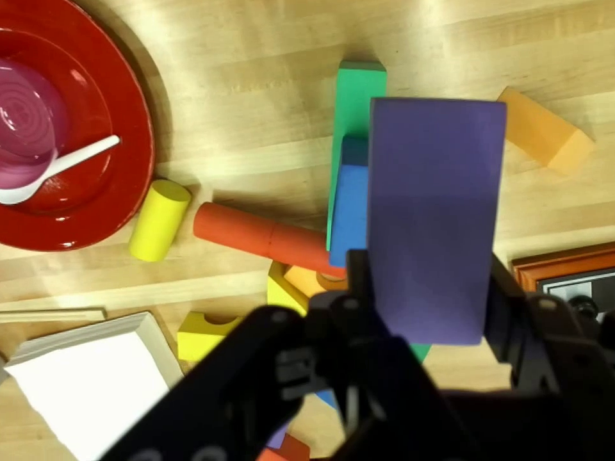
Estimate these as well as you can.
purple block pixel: 435,212
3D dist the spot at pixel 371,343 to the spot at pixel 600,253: 44.3 cm.
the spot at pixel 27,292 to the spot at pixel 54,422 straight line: 16.2 cm.
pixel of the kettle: No kettle visible.
